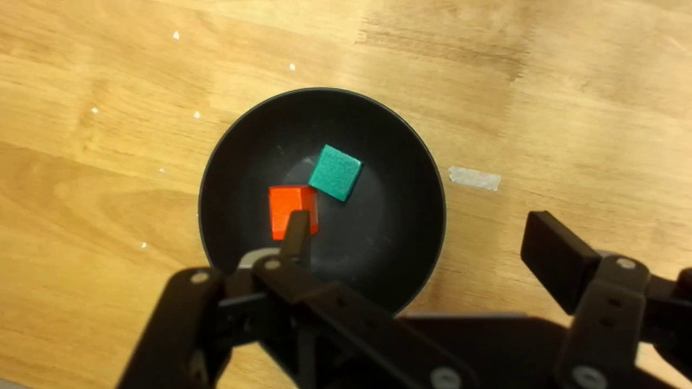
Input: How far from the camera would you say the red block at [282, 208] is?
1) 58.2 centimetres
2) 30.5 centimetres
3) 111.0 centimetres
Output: 2)
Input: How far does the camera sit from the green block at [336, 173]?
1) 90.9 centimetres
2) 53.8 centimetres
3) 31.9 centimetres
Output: 3)
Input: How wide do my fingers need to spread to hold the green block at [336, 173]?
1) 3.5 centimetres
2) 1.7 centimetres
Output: 1)
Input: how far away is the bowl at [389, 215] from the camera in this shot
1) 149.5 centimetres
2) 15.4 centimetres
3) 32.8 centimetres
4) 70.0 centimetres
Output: 3)
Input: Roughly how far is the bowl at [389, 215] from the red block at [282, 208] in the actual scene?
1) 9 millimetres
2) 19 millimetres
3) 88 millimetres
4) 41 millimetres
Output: 3)
